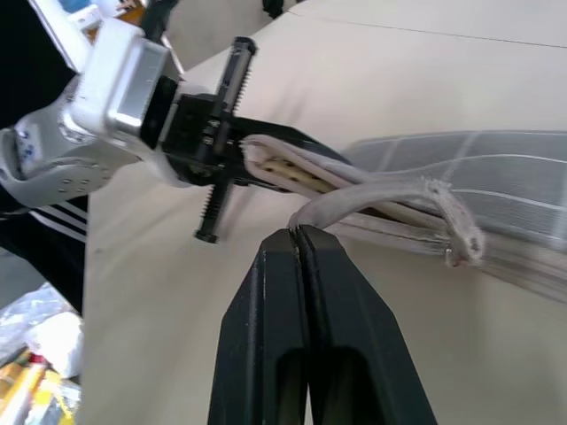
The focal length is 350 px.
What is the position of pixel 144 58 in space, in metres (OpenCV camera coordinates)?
(-0.055, -0.063, 0.144)

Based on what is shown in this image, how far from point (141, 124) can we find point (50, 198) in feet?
0.491

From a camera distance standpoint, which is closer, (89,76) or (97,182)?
(89,76)

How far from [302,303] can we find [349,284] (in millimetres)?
10

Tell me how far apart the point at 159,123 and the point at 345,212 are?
10.0 centimetres

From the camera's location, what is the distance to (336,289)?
0.066m

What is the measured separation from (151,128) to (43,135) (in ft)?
0.388

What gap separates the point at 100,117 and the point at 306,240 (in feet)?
0.372

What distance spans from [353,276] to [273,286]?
1.7cm

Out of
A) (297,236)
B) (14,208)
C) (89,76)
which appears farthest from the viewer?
(14,208)

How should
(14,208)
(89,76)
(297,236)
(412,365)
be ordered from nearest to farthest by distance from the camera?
(412,365) → (297,236) → (89,76) → (14,208)

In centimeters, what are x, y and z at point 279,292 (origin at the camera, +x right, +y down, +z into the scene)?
(0.0, 1.5, 6.5)

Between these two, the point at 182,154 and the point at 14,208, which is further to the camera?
the point at 14,208

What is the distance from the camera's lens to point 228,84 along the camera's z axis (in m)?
0.169

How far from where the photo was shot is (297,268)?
0.072 metres

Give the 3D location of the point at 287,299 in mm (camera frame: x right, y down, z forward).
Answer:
(2, 16, 63)

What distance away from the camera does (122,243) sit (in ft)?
1.152

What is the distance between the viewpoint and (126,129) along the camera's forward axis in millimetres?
148

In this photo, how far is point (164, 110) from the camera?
0.519 ft

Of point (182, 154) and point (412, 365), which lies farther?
point (182, 154)

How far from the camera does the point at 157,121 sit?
0.157 m

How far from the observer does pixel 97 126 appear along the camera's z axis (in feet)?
0.493

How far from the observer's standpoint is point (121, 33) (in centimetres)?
14.0
